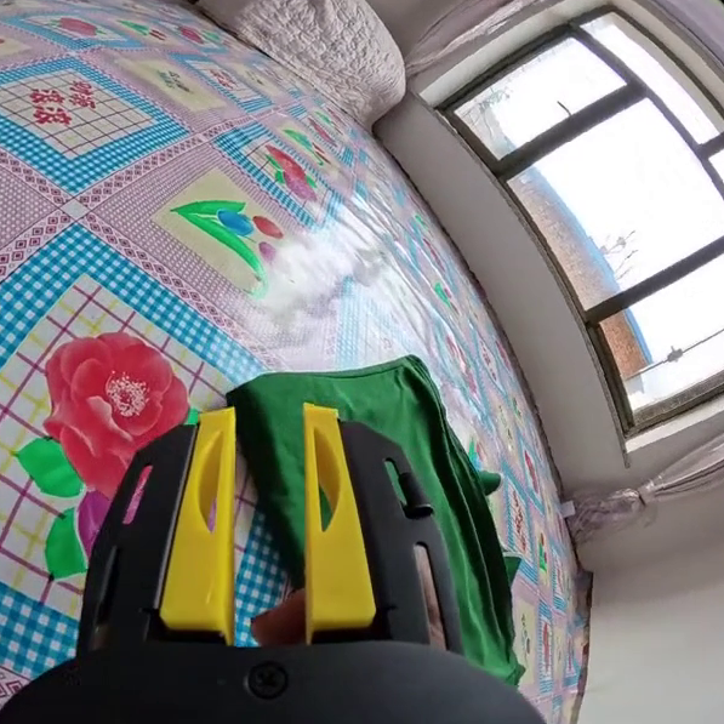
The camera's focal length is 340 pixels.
- Compared with point <461, 552>, is point <32, 211> closer to the camera?
1. No
2. Yes
- 2.
- Estimate how far from the lens point <288, 207> is.
1. 12cm
2. 48cm
3. 24cm
4. 6cm
- 2.
- From the camera's point of view, which is nearer: point <1, 552> or point <552, 346>?
1. point <1, 552>
2. point <552, 346>
- 1.
